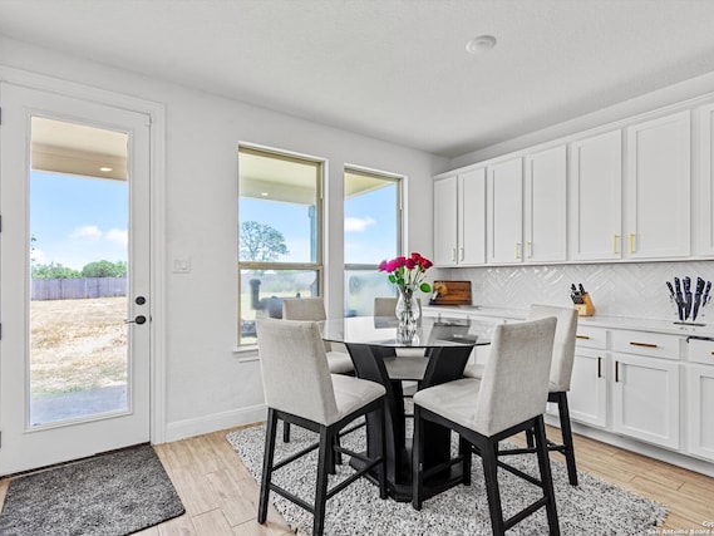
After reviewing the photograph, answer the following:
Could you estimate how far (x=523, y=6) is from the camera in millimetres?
2148

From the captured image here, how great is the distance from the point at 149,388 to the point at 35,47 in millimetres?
2299

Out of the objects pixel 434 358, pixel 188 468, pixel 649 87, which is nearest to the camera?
pixel 434 358

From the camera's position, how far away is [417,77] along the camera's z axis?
2.92 m

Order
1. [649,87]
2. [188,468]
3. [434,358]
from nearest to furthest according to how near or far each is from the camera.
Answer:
[434,358]
[188,468]
[649,87]

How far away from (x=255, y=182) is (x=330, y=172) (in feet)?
2.40

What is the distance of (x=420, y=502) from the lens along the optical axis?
203 cm

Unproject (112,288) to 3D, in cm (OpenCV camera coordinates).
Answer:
(-166, 14, 277)

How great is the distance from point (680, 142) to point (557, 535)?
263cm

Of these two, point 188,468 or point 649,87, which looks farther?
point 649,87

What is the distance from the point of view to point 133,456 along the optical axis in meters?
2.69

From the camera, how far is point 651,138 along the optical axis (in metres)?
2.96

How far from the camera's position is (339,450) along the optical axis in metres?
2.21

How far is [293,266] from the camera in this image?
146 inches

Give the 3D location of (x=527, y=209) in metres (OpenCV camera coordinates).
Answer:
(1.57, -0.54, 3.79)

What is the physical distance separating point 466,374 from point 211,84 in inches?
108

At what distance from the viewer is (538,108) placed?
3.45 m

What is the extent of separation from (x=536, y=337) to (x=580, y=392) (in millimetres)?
1672

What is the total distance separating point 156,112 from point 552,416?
3804mm

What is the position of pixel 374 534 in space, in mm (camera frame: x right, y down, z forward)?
(78, 1203, 1854)

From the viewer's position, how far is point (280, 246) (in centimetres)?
365

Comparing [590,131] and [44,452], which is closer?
[44,452]

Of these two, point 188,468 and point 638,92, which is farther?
point 638,92
